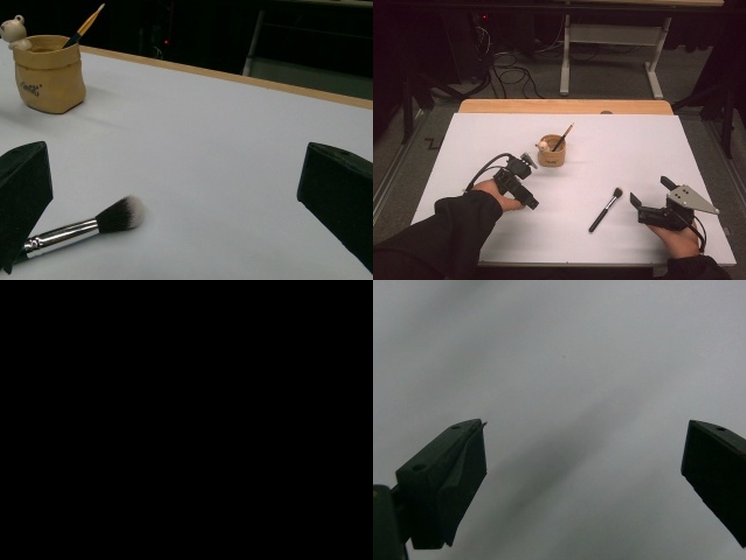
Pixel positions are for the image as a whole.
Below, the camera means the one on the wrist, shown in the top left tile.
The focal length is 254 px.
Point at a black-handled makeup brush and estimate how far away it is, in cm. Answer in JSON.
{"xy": [84, 228], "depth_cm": 16.6}
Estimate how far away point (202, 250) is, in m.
0.168
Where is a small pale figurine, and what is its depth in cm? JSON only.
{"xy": [14, 31], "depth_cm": 27.4}
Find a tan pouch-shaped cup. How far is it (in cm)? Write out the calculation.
Position in the image: (49, 72)
Endpoints: (15, 79), (81, 69)
Span in the image = sqrt((81 - 15)^2 + (79 - 69)^2) = 67 px
Real span ≈ 7.9 cm
Depth = focal length * real span / span in the image = 254 * 7.9 / 67 = 29.9 cm
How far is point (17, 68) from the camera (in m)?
0.293
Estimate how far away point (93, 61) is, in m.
0.479
